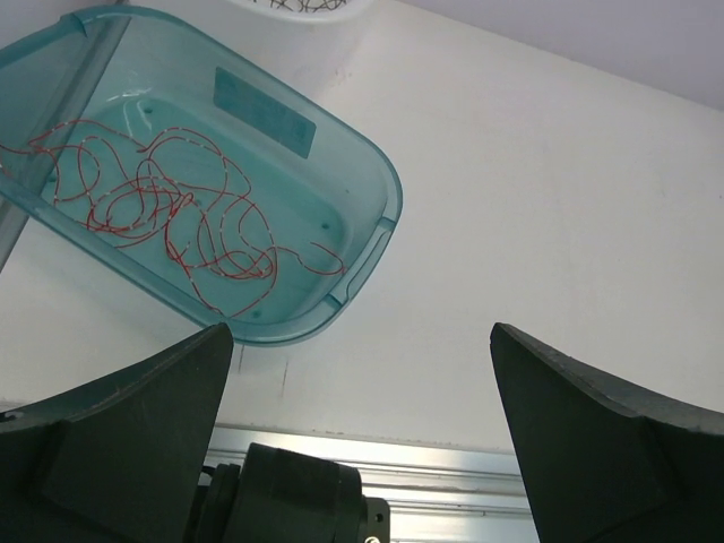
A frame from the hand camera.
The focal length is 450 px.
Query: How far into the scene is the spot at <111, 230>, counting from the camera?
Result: approximately 16.3 in
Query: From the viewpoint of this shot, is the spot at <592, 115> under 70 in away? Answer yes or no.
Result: yes
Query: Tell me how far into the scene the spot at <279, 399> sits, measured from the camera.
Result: approximately 15.4 in
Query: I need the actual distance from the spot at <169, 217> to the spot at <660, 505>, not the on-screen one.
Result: approximately 17.8 in
